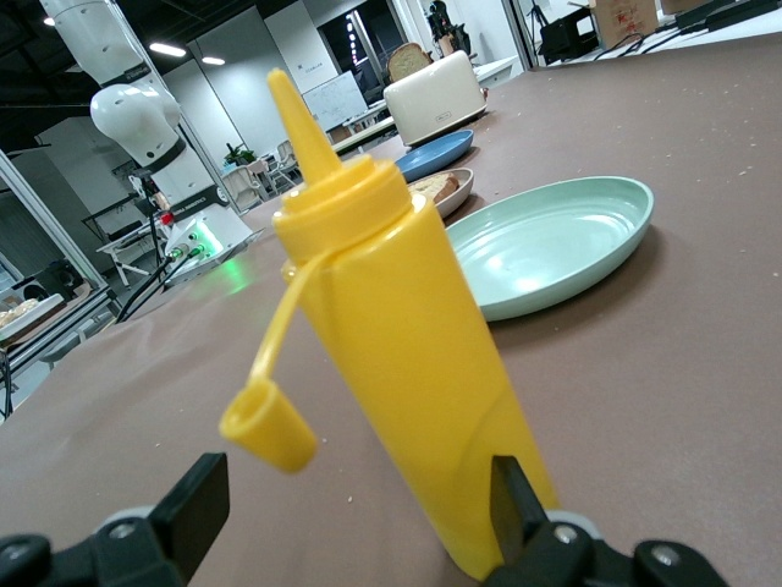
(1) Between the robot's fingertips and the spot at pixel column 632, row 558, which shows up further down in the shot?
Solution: In the shot, the spot at pixel column 632, row 558 appears further down.
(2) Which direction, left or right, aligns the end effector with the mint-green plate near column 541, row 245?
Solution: Confirmed: right.
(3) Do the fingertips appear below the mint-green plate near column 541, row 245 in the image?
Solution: Yes.
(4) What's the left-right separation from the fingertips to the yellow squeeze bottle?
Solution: Roughly 0.005 m right for the yellow squeeze bottle.
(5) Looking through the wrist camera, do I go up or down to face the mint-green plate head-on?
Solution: It's up.
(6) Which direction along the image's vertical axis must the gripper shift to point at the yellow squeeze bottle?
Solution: Go up.
